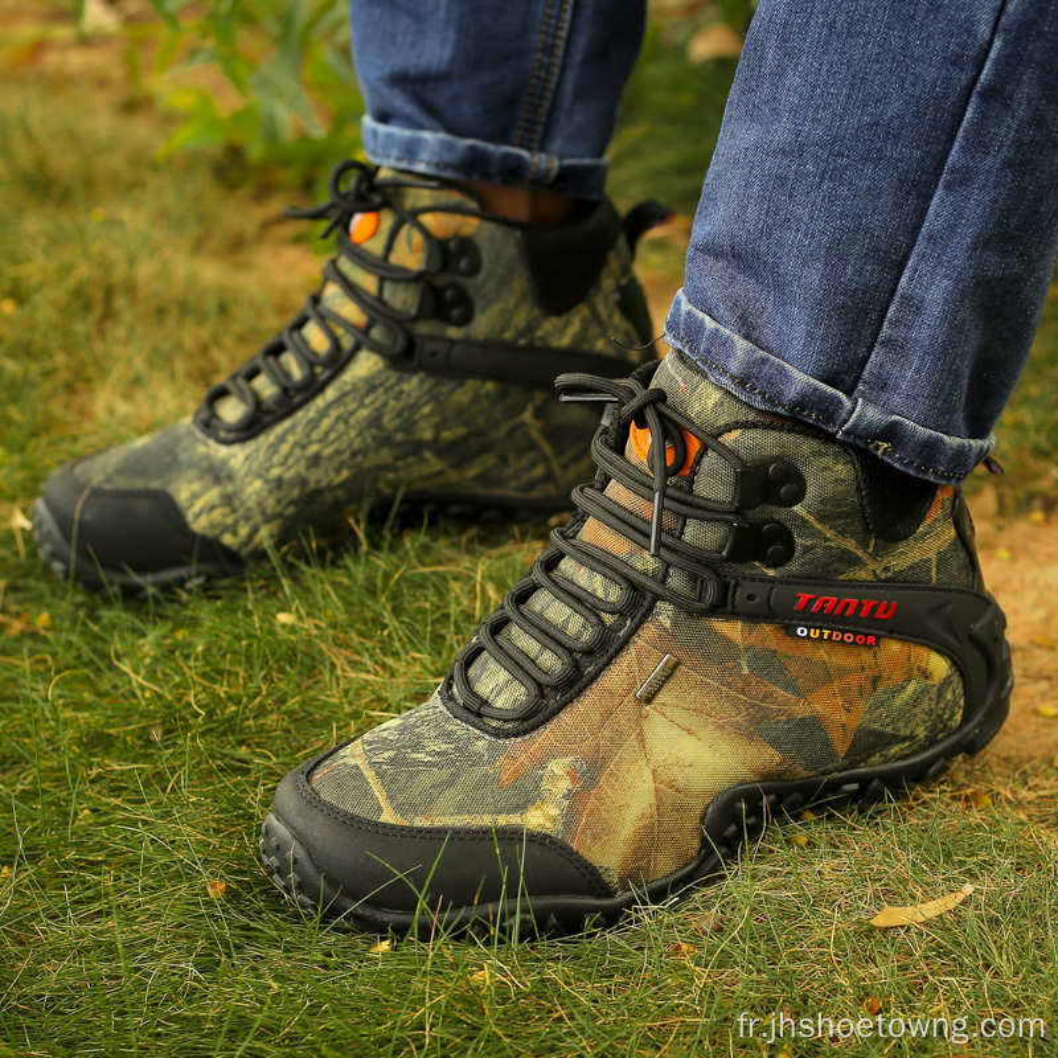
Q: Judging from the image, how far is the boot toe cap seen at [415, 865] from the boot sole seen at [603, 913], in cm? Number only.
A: 7.3
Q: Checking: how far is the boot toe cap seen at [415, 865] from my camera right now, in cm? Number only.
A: 57.5
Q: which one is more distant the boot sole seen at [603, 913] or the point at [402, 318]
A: point at [402, 318]
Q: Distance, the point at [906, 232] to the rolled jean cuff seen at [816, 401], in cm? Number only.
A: 6.7
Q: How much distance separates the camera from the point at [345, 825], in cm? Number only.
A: 58.0
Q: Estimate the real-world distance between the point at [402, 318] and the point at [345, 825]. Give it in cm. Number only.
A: 28.4
